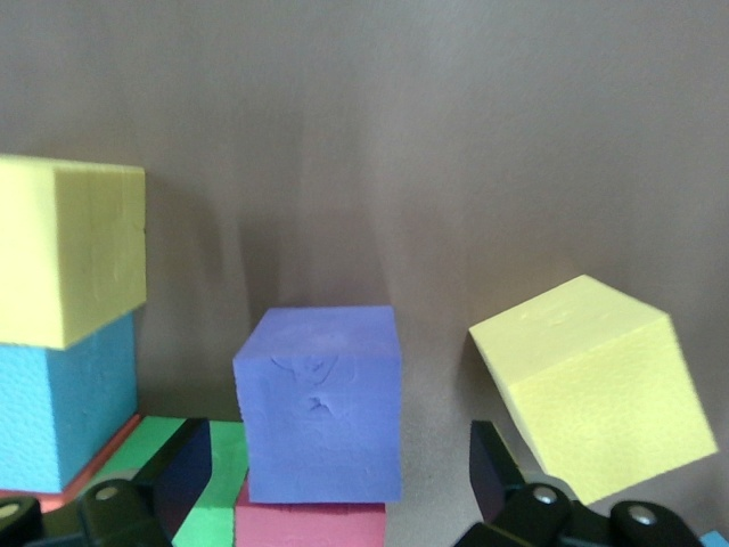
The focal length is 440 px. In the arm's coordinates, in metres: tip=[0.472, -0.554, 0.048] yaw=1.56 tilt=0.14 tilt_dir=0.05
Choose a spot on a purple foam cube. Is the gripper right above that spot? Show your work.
Purple foam cube: pixel (320, 401)
Going straight down, the gripper lands at: (340, 445)
Offset right in the image ≈ -0.005 m
Offset up in the image ≈ 0.024 m
Image right, in the arm's axes = (cos(yaw), sin(yaw)) = (cos(1.56), sin(1.56)) = (0.011, 1.000)
Image up, in the arm's axes = (-sin(yaw), cos(yaw)) = (-1.000, 0.011)
Move = offset right · image right + offset up · image up = -0.005 · (0.011, 1.000) + 0.024 · (-1.000, 0.011) = (-0.024, -0.005) m
Goal = tip + move = (0.472, -0.554) + (-0.024, -0.005) = (0.448, -0.559) m
Length of the move = √((-0.024)² + (-0.005)²) = 0.025 m
Lined up (within 0.02 m)? 0.025 ≥ 0.02, so no
